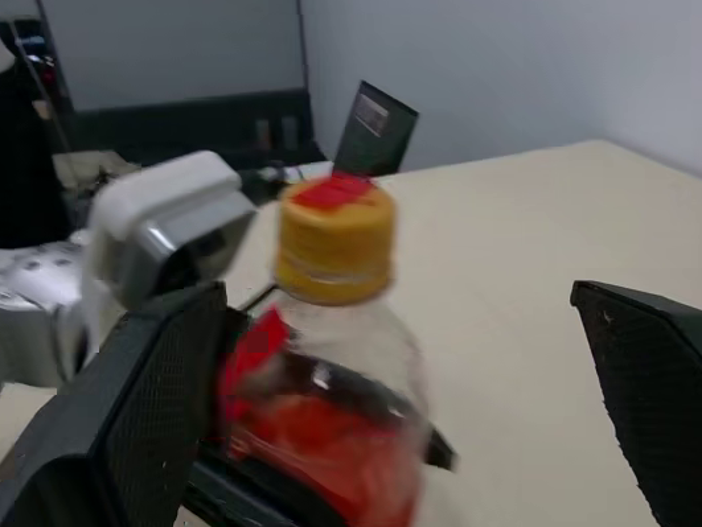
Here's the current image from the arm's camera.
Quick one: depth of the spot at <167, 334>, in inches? 3.0
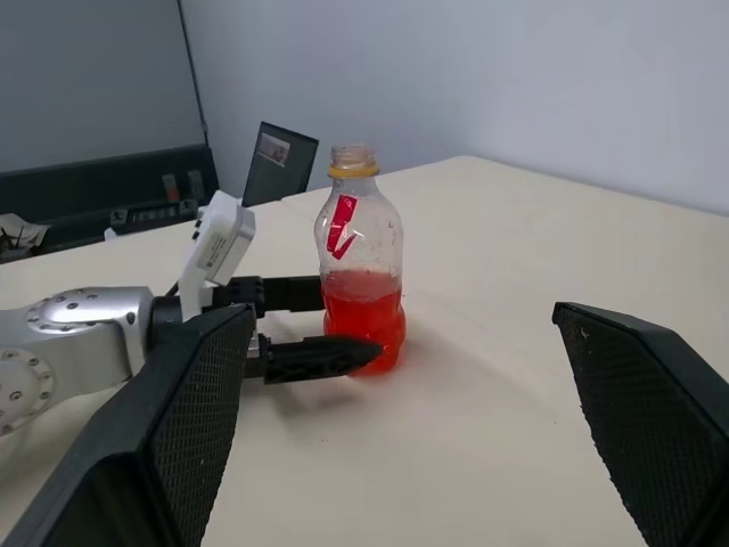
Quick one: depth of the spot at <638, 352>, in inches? 2.9
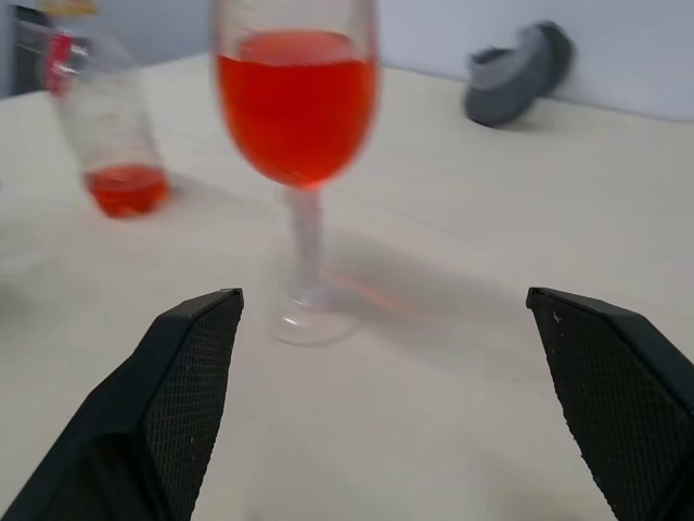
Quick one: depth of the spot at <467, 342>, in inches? 9.0
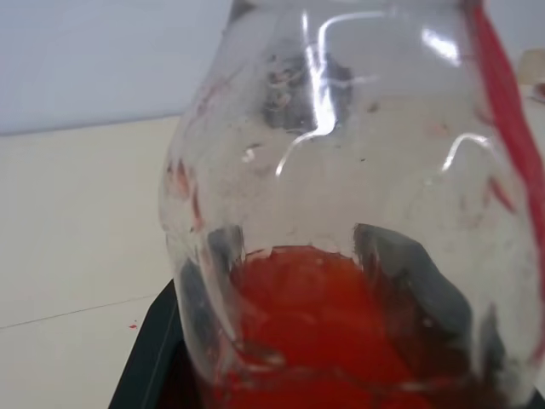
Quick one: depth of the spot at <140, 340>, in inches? 2.4
